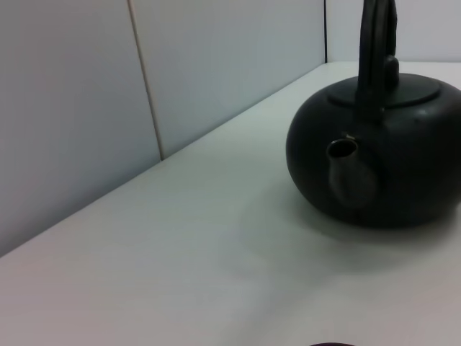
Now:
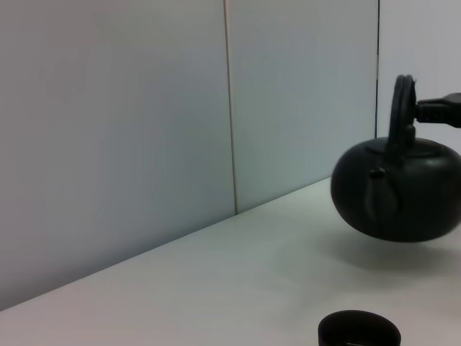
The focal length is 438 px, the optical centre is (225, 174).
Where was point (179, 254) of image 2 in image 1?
[82, 235]
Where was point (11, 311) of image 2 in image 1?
out of view
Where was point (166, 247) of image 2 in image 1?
[65, 225]
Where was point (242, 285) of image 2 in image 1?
[169, 282]
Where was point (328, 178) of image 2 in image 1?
[273, 94]
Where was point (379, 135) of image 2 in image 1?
[329, 32]
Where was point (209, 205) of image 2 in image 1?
[122, 155]
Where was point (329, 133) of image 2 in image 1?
[271, 36]
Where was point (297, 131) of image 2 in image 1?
[230, 38]
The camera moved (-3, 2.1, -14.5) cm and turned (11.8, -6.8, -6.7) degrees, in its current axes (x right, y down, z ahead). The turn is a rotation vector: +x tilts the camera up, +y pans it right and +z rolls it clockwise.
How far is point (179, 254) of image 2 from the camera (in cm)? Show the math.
Same point in image 1: (82, 235)
Lens distortion: small
Corrected for the turn = (82, 235) rotated by (-11.8, 6.8, 6.7) degrees = (121, 313)
Parallax in y = 313 − 254 = 59 px
Pixels from centre = 313 − 174 = 139 px
Depth = (focal length × move down − pixels from centre × move ahead) / parallax = (438 × 2.1 − 139 × (-14.5)) / 59 = (919.8 − (-2015.5)) / 59 = 2935.3 / 59 = 49.8 cm
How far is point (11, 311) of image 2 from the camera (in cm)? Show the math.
Same point in image 1: out of view, so can't triangulate
Depth ≈ 40.0 cm
